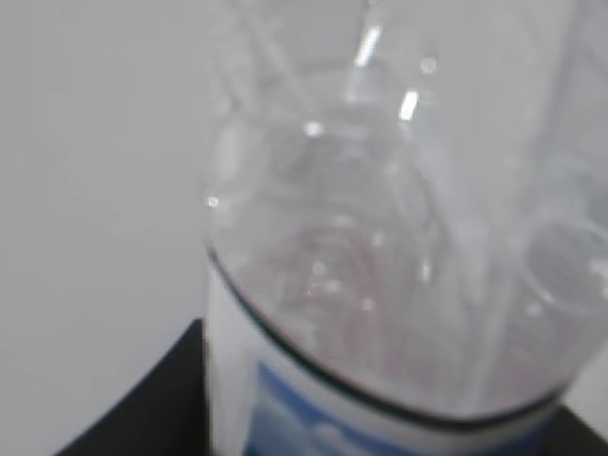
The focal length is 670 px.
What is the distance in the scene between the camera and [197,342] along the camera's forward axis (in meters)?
0.109

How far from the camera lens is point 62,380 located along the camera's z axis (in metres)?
0.359

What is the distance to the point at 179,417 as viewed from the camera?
3.49 inches

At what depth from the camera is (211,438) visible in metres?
0.099

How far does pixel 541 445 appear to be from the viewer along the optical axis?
3.25 inches

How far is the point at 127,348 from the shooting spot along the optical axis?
359 millimetres
